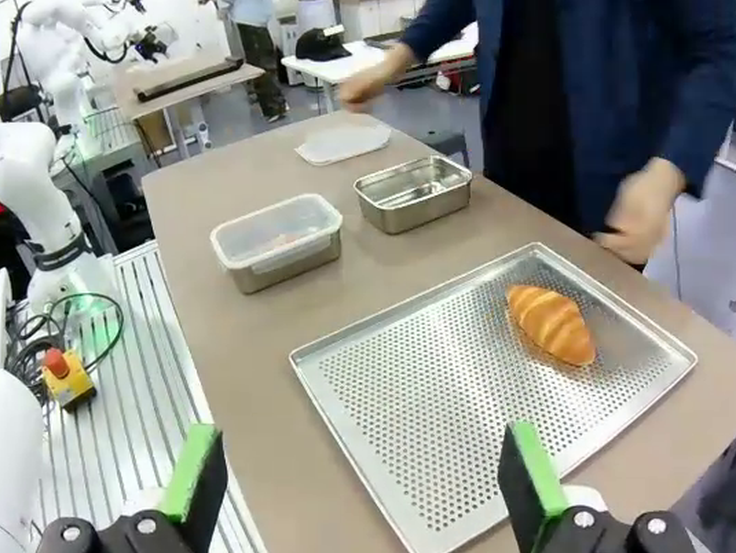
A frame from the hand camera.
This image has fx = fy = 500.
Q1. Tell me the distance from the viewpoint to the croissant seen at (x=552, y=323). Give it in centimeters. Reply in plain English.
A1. The distance between the lens and the croissant seen at (x=552, y=323) is 54 cm.

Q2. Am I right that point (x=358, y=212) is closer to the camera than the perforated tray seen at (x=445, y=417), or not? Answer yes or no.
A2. no

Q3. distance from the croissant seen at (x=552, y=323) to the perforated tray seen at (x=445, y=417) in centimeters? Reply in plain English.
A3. The distance separating the croissant seen at (x=552, y=323) and the perforated tray seen at (x=445, y=417) is roughly 16 cm.

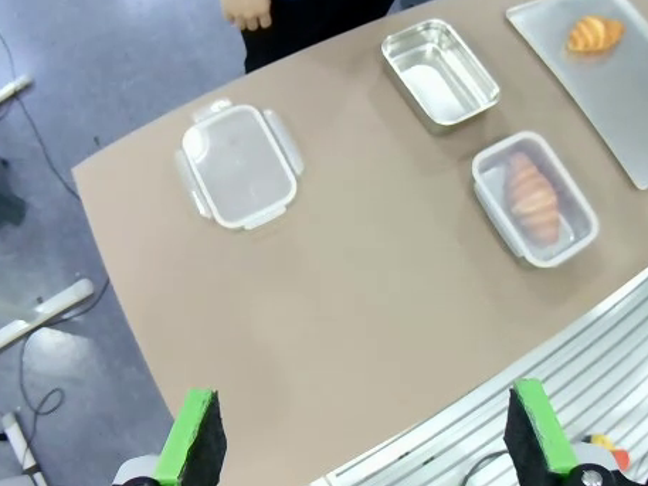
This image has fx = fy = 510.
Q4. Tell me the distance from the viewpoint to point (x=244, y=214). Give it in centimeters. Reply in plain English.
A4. The distance between the lens and point (x=244, y=214) is 74 cm.

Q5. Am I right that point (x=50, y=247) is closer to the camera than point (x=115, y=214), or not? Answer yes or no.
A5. no

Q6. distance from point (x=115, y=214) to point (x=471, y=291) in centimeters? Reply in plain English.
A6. The distance separating point (x=115, y=214) and point (x=471, y=291) is roughly 55 cm.

